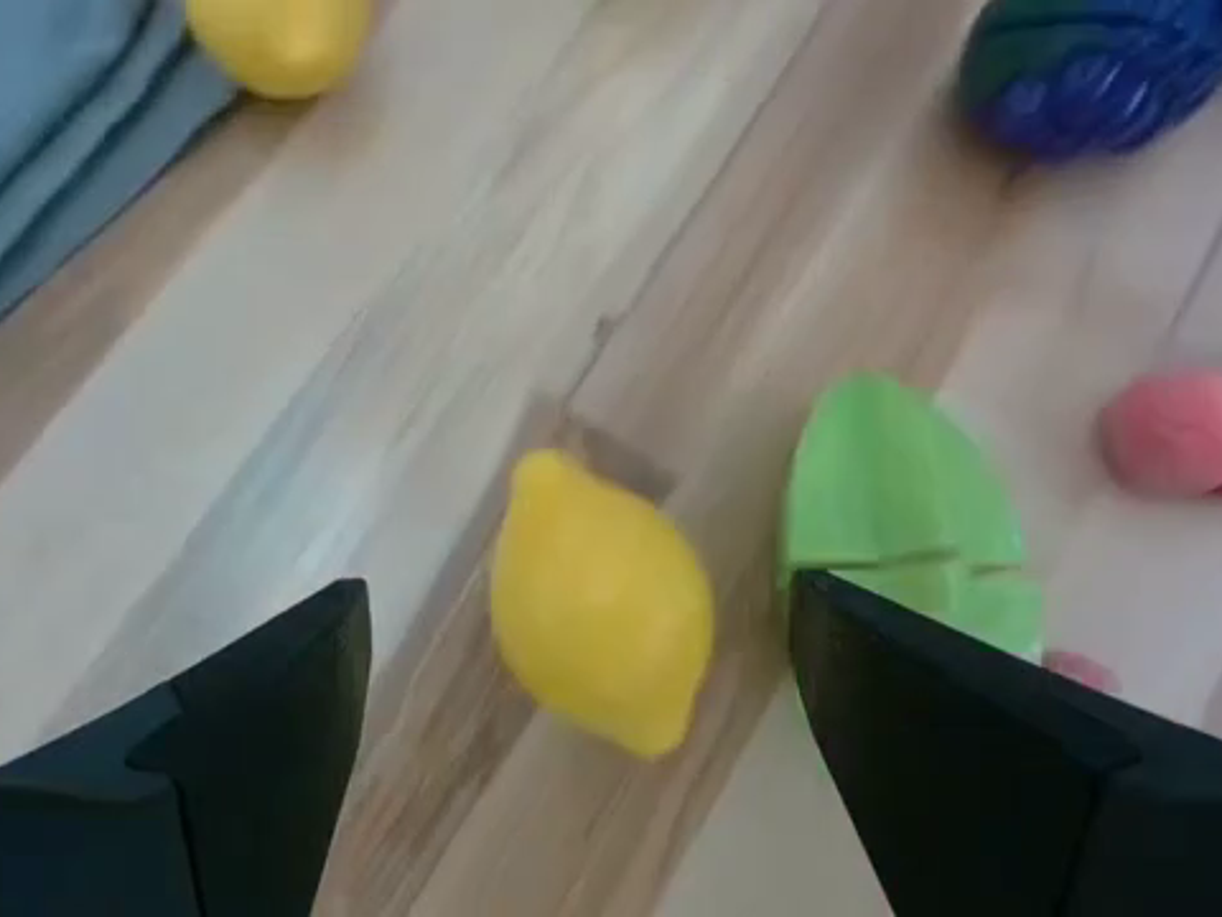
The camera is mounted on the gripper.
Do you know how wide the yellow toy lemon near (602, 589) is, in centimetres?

4.6 cm

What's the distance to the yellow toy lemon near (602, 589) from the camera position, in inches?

6.0 in

